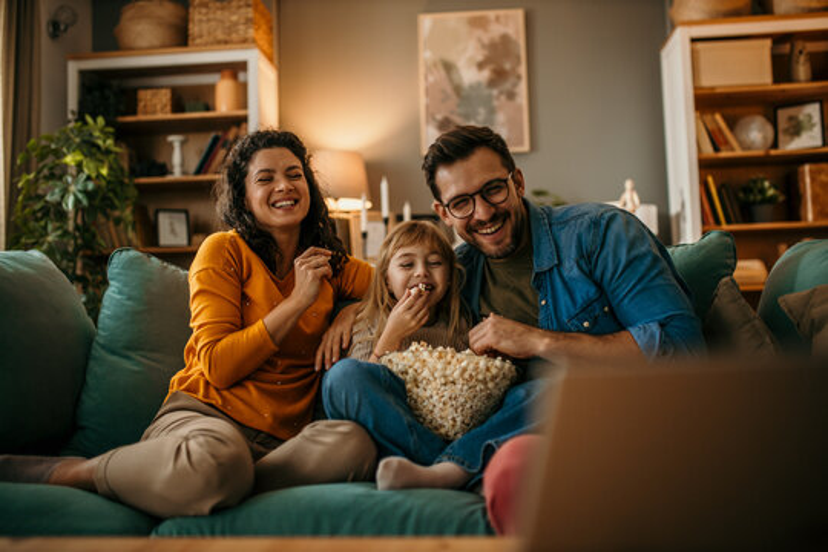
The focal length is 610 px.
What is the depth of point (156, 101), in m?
3.881
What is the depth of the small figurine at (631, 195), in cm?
342.8
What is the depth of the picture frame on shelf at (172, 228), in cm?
399.2
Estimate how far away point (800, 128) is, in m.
3.623
